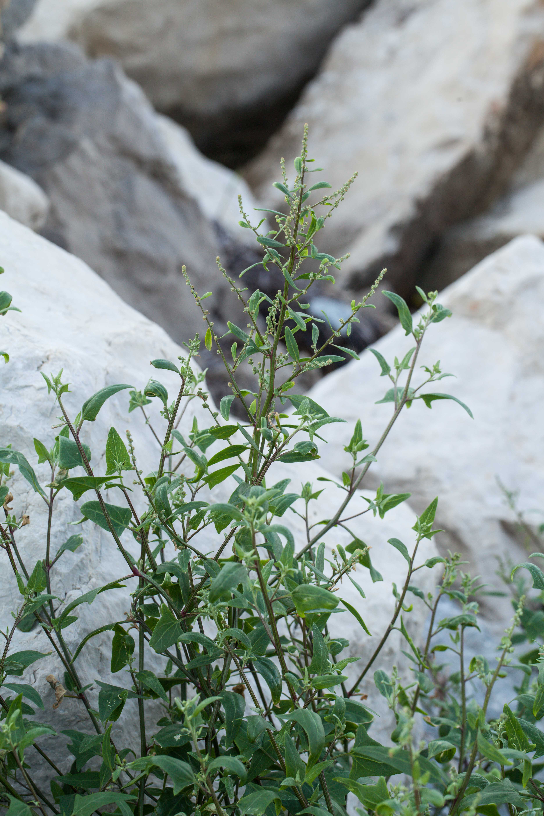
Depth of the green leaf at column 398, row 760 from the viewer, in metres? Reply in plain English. Estimated at 0.707 meters.
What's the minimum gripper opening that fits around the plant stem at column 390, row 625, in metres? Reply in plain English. Just about 0.003 meters.
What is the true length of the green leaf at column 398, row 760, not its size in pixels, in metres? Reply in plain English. 0.069 meters, roughly.
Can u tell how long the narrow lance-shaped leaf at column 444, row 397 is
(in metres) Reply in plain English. Looks like 0.050 meters.
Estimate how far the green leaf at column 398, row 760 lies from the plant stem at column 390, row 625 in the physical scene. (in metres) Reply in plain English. The distance is about 0.212 meters.
